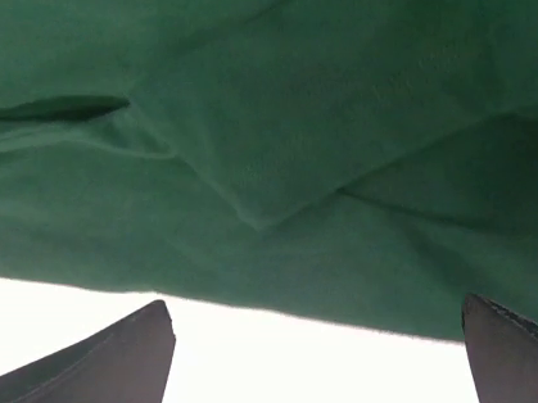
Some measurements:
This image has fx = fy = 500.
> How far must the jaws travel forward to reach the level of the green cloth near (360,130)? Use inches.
2.5
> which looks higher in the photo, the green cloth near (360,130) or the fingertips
the green cloth near (360,130)
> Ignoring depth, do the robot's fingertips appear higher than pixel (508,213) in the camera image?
no
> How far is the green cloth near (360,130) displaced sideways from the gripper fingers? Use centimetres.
right 1.5
